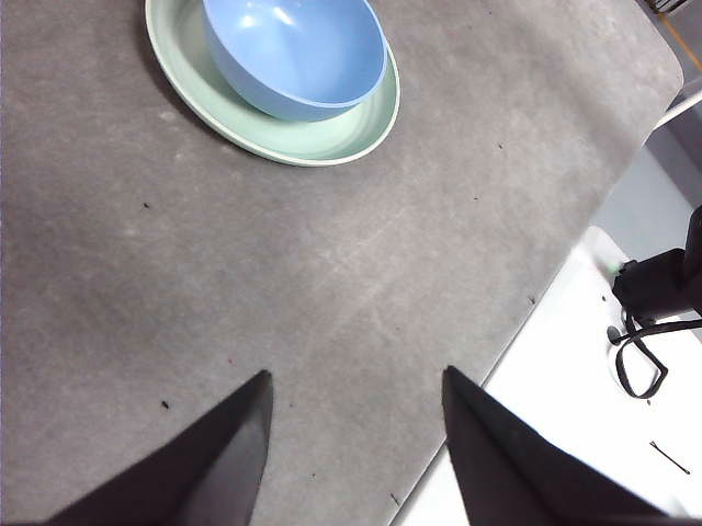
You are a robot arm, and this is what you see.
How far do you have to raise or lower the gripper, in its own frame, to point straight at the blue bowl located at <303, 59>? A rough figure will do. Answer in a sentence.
The gripper's vertical error to the blue bowl located at <303, 59>, expressed in its own frame, is 3 in up.
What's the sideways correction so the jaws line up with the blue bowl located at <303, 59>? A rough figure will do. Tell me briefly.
Maybe 2 in to the left.
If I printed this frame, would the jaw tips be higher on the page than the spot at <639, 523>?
Yes.
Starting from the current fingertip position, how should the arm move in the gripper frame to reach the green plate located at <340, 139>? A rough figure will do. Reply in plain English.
1 in to the left, 1 in up and 12 in forward, relative to the hand.
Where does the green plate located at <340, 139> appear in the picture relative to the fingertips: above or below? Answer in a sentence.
In the picture, the green plate located at <340, 139> is above the fingertips.
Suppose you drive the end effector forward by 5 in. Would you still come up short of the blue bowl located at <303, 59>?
Yes
